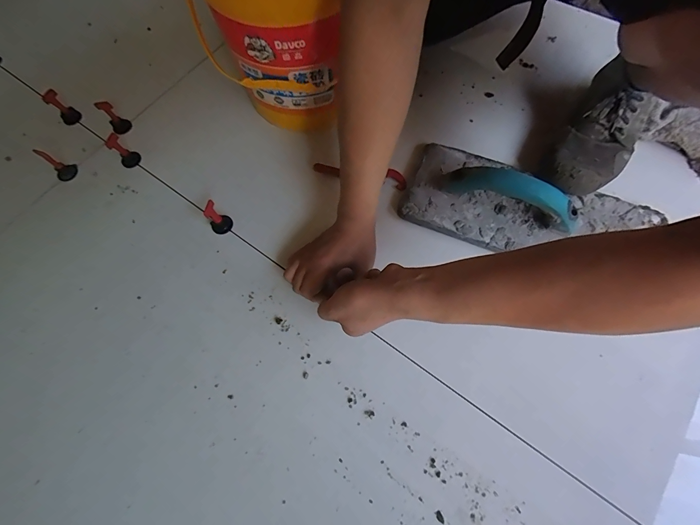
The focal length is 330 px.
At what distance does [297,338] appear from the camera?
0.43 meters

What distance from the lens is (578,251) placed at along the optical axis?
0.25m

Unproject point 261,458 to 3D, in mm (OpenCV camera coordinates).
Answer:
(-103, 228, 383)

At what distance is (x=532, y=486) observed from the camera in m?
0.36

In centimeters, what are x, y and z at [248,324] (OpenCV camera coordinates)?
(-13.6, 8.3, 44.1)

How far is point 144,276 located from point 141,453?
0.23 m

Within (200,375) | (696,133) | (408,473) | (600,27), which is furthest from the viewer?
(600,27)

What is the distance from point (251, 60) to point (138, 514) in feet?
1.84

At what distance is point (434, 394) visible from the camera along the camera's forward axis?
40.2cm

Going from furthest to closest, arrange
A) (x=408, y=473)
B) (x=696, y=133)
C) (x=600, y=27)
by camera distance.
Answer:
1. (x=600, y=27)
2. (x=696, y=133)
3. (x=408, y=473)

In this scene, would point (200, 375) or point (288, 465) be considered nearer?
point (288, 465)

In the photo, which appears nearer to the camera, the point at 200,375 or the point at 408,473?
the point at 408,473

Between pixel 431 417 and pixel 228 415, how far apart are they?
24.6cm

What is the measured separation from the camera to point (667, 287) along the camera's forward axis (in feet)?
0.67

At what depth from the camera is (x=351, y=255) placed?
39.7 cm

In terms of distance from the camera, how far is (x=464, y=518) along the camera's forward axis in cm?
35.8

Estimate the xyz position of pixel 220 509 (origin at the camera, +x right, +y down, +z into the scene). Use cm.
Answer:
(-14.4, 27.7, 36.9)

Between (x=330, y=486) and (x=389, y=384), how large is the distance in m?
0.13

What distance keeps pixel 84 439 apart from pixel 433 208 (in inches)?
21.10

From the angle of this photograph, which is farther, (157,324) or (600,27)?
(600,27)

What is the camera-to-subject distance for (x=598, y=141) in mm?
463

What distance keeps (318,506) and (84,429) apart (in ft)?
0.98

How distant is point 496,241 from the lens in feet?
1.50
